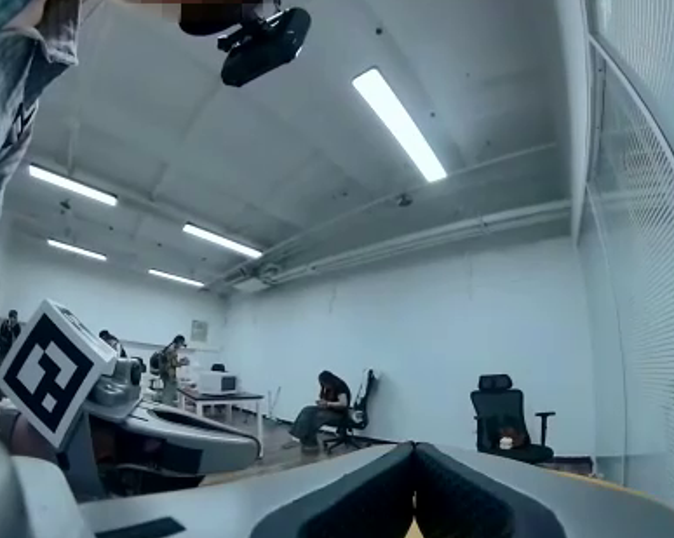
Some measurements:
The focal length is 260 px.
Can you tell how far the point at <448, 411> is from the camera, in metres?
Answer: About 2.575 m
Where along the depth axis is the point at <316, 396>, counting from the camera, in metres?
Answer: About 4.060 m
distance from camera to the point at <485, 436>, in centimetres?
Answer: About 161.5 cm
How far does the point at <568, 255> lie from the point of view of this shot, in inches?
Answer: About 85.5 in
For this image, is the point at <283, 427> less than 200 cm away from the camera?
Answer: No
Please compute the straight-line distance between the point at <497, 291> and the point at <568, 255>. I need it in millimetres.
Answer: About 940 mm
